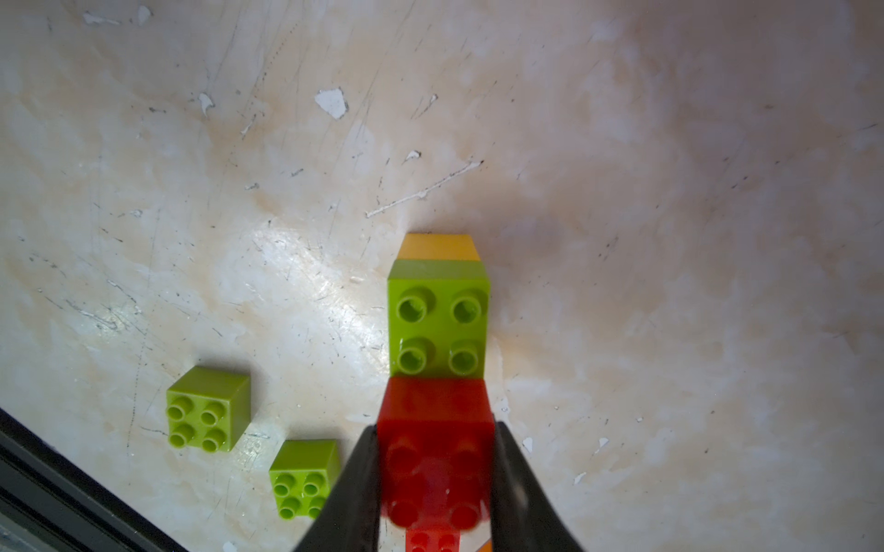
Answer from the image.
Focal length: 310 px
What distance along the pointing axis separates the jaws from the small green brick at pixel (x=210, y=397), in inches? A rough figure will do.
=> Approximately 2 inches.
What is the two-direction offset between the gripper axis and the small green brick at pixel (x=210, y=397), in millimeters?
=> The gripper should go 111 millimeters to the left and 36 millimeters down.
